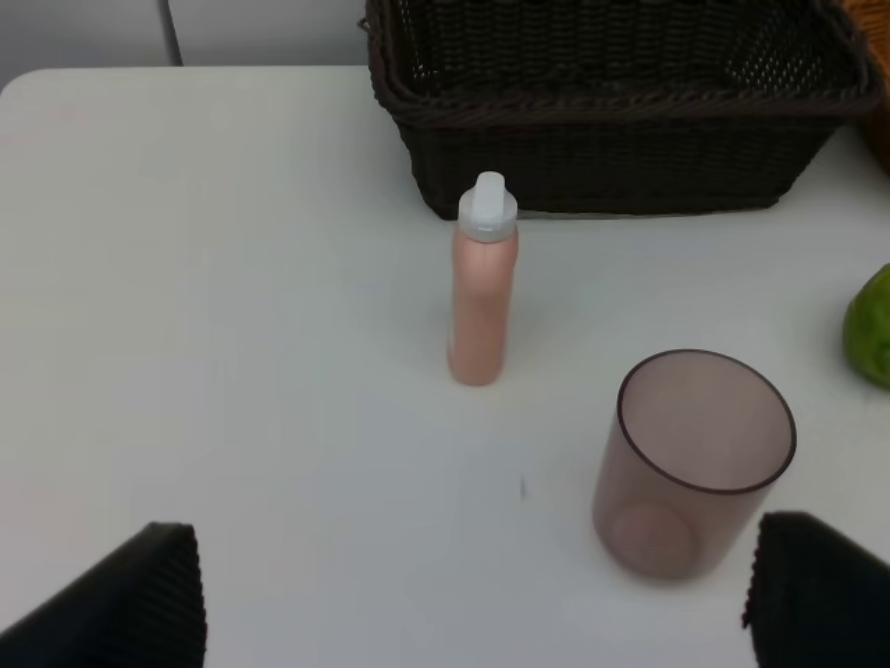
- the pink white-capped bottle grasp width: 1.2 inches.
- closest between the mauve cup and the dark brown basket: The mauve cup.
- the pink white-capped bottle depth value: 16.1 inches.
